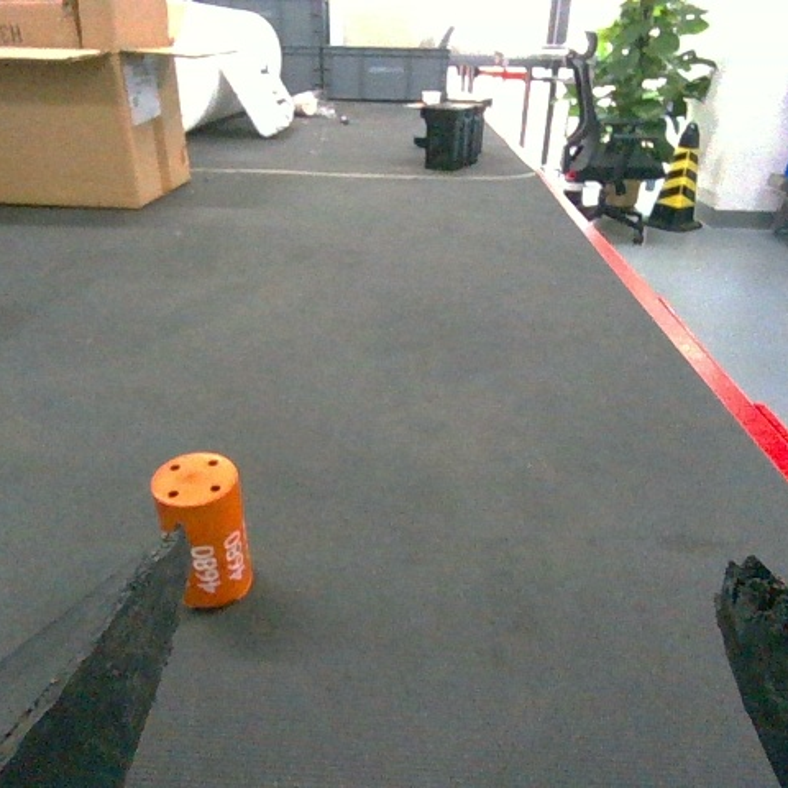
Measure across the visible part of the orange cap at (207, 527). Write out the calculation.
Physical span ≈ 8.8 cm
Edge pixels: (187, 454), (228, 604)
Apparent span = √((228 - 187)² + (604 - 454)²) = 156 px
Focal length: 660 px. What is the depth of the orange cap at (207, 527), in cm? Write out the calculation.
Depth = focal length × physical span / apparent span = 660 × 8.8 / 156 = 37.2 cm
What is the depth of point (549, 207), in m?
1.217
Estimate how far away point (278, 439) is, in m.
0.529
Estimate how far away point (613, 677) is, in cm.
33.9
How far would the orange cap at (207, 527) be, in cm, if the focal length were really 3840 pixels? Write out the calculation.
Depth = focal length × physical span / apparent span = 3840 × 8.8 / 156 = 216.6 cm
